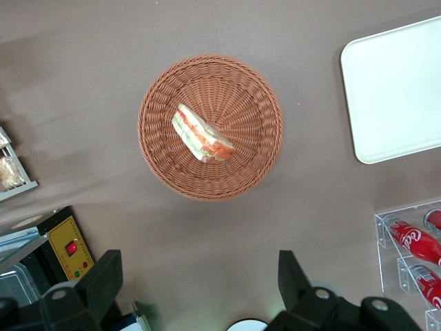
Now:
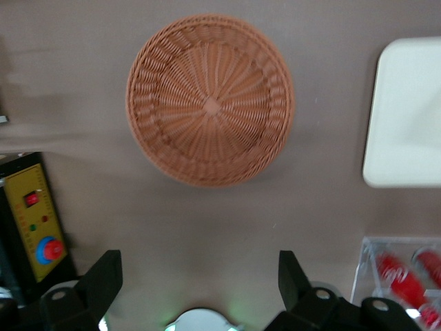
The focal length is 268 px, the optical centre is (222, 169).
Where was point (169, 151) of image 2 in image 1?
[184, 176]
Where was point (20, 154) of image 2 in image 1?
[54, 211]
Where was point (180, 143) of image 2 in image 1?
[191, 167]
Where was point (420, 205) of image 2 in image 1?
[415, 171]
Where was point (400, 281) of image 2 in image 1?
[415, 244]
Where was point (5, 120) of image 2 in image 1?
[36, 184]
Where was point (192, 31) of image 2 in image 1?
[183, 73]
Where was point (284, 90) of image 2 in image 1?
[270, 101]
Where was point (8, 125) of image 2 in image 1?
[39, 188]
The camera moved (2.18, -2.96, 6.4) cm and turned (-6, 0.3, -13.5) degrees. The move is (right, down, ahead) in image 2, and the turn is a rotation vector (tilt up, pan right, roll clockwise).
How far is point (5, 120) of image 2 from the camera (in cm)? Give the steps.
In image 1: (36, 184)
Lens distortion: small
Without the rotation = (36, 184) rotated by (6, -0.3, 13.5) degrees = (37, 112)
Shift in x = 37 - 5 = 32 px
Pixels from centre = 37 - 222 = -185 px
Depth = (focal length × move right - pixels from centre × move ahead) / shift = (268 × 2.18 - (-185) × 6.4) / 32 = (584.24 - (-1184)) / 32 = 1768.24 / 32 = 55.3 cm
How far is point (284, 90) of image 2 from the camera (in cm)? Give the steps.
In image 1: (270, 101)
Lens distortion: small
Without the rotation = (270, 101) rotated by (6, -0.3, 13.5) degrees = (288, 84)
Shift in y = 84 - 90 = -6 px, too small to triangulate
Estimated depth ≈ 44.8 cm
